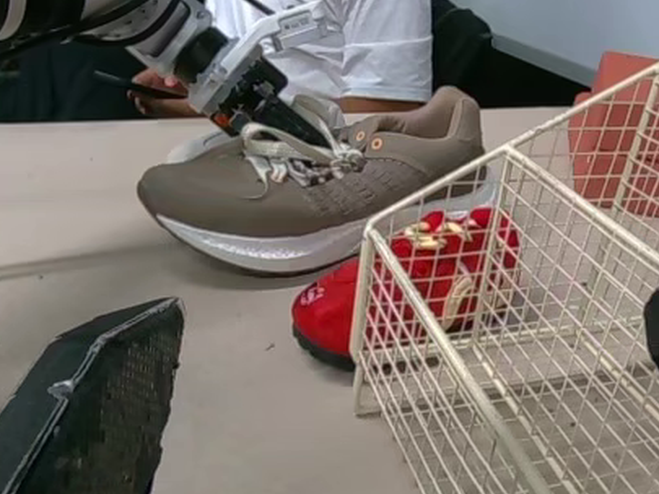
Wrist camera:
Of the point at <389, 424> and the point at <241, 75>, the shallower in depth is the point at <389, 424>.
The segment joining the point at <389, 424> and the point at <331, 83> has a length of 72.4 cm.
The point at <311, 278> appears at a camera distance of 43.8 cm.
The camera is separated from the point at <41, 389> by 6.8 cm.
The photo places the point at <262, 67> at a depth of 44.4 cm.
